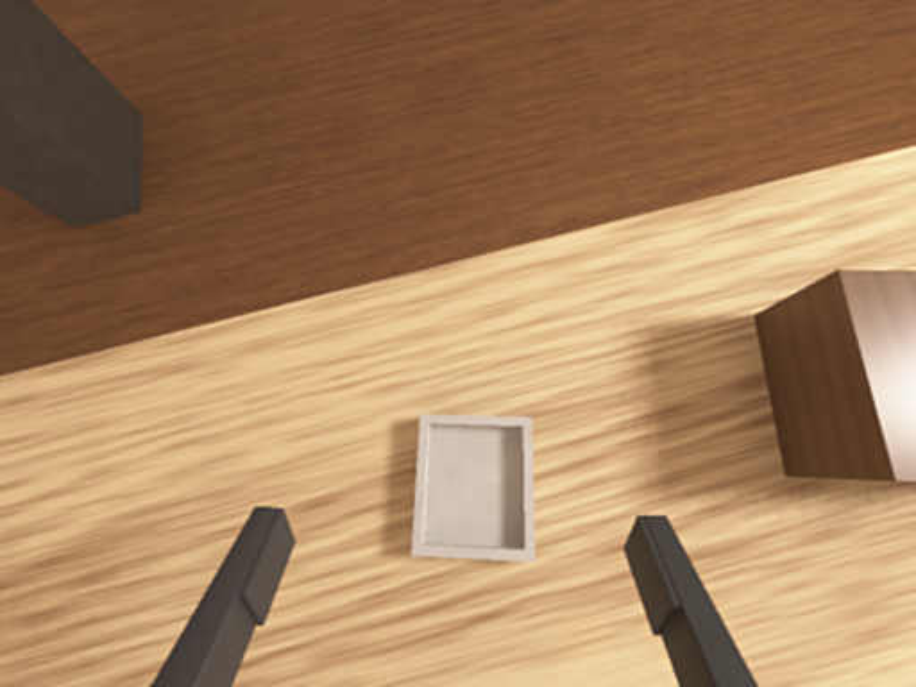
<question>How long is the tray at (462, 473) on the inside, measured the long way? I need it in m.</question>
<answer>0.077 metres</answer>
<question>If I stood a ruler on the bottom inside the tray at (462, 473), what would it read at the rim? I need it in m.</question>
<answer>0.010 metres</answer>
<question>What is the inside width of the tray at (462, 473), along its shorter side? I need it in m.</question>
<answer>0.066 metres</answer>
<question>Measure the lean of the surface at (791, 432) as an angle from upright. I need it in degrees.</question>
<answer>0°</answer>
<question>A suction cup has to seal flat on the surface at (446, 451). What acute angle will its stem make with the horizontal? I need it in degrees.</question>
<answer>90°</answer>
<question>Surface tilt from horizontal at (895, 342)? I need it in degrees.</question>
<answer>0°</answer>
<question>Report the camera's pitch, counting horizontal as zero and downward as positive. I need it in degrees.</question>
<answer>72°</answer>
